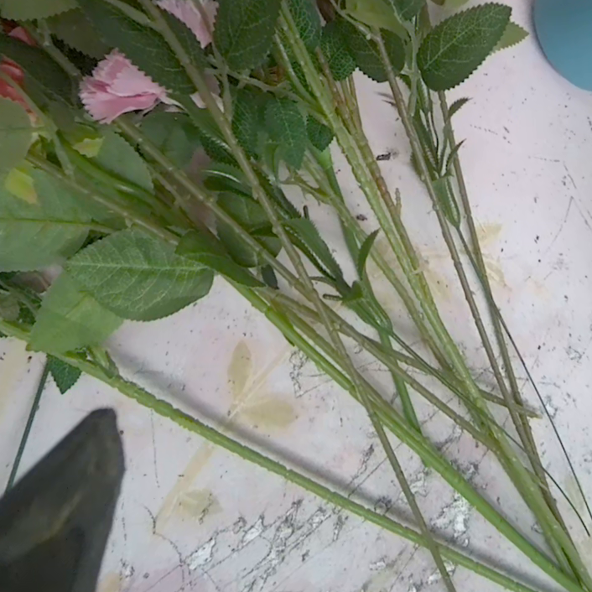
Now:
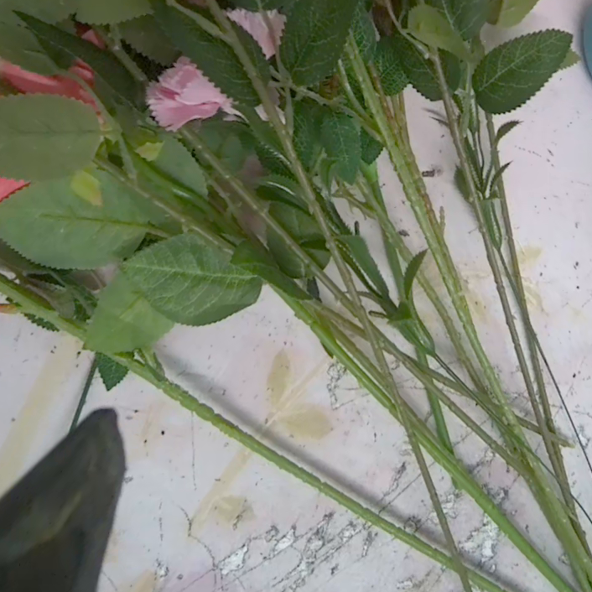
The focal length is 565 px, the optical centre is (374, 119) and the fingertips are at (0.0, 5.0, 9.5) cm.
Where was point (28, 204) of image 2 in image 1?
out of view
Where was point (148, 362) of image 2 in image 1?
[99, 361]
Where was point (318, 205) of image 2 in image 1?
[262, 191]
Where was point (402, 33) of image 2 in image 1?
[343, 15]
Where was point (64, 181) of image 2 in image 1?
out of view
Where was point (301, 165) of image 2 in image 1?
[243, 152]
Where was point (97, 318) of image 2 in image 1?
[42, 319]
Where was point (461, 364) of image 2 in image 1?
[424, 343]
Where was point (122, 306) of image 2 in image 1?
[67, 305]
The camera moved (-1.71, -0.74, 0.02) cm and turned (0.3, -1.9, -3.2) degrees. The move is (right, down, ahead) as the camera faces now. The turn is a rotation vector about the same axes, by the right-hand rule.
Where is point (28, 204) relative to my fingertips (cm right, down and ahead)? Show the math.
In image 1: out of view, so can't triangulate
Depth by eye ≈ 22.6 cm
Right of the camera ≈ -13.9 cm
Down from the camera ≈ 3.2 cm
Offset = (right, down, depth) − fingertips = (-13.9, 3.2, 22.6) − (0.0, 5.0, 9.5) = (-13.9, -1.8, 13.1) cm
Between the fingers? no
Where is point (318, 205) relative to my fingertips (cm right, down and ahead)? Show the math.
In image 1: (262, 191)
Lens distortion: small
With the camera's turn undone = (262, 191) rotated by (-0.3, 1.9, 3.2) degrees = (277, 188)
Parallax in x = 277 − 318 = -41 px
Pixels from centre = 277 − 374 = -97 px
Depth = (focal length × move right − pixels from centre × move ahead) ÷ parallax = (565 × (-1.71) − (-97) × 0.02) ÷ (-41) = (-966.15 − (-1.94)) ÷ (-41) = -964.21 ÷ (-41) = 23.5 cm
Right of the camera ≈ -2.4 cm
Down from the camera ≈ 3.4 cm
Offset = (right, down, depth) − fingertips = (-2.4, 3.4, 23.5) − (0.0, 5.0, 9.5) = (-2.4, -1.6, 14.0) cm
Between the fingers? no
